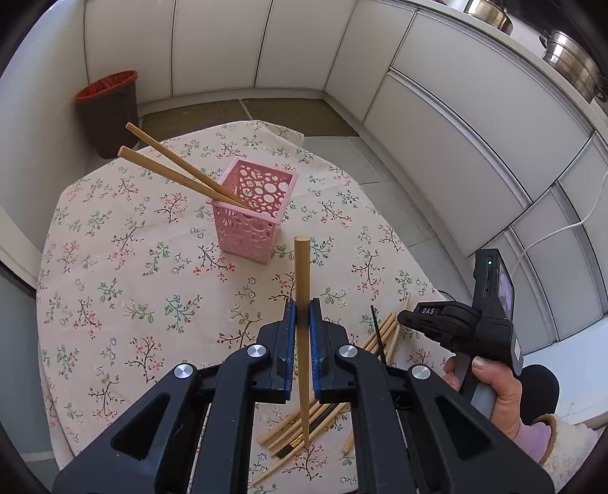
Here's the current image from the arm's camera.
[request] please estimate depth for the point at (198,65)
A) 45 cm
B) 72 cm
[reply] B)
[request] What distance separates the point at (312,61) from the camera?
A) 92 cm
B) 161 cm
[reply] A)
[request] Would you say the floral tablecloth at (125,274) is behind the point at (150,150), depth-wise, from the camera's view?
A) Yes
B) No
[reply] B)
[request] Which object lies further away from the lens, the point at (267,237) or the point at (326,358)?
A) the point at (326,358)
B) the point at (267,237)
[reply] B)
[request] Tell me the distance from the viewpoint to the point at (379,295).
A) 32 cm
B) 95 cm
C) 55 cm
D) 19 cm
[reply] A)
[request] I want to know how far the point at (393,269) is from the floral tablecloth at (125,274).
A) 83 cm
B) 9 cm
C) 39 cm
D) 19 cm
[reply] C)
